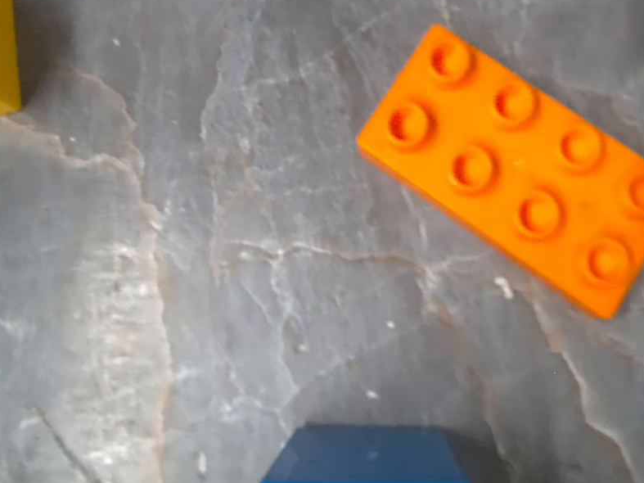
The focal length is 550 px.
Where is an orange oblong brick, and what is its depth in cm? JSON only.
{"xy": [524, 171], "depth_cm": 11.5}
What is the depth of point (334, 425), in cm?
11.9
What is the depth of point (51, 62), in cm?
13.4
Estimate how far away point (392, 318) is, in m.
0.122
